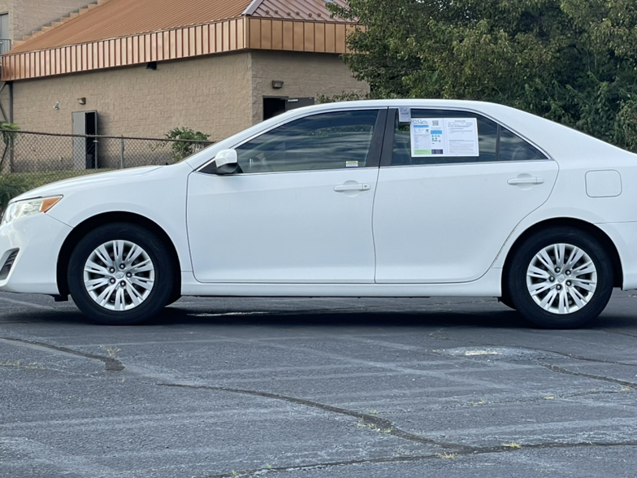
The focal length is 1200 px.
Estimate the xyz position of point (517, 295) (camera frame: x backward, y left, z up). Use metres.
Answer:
(-8.80, -1.47, -0.42)

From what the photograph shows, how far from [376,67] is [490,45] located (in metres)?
6.42

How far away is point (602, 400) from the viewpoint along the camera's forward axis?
6.08 metres

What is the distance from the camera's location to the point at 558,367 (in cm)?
714

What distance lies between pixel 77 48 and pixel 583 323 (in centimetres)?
3055

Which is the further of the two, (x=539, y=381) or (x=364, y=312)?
(x=364, y=312)

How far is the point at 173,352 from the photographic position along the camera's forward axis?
7.61 meters

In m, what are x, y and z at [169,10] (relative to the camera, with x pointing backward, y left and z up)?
(-36.53, 4.55, 6.98)

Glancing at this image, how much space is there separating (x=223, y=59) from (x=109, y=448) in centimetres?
2935

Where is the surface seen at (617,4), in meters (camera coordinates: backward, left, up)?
(-20.76, -5.23, 4.09)

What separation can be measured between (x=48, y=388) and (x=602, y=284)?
14.3 ft

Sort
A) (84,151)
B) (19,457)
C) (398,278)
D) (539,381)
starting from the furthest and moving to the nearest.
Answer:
(84,151) > (398,278) > (539,381) > (19,457)

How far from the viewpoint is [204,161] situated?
8945 mm

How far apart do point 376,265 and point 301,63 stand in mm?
25770

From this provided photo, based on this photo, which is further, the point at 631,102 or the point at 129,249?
the point at 631,102

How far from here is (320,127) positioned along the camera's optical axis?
902 centimetres

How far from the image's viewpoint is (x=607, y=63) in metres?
23.0

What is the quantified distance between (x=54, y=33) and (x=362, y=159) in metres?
34.3

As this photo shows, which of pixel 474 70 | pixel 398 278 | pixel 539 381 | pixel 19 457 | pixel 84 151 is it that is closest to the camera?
pixel 19 457

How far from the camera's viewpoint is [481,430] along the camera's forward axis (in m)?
5.36

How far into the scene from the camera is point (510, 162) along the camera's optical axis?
890cm

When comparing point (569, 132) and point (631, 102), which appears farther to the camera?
point (631, 102)

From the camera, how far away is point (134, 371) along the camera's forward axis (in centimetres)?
687
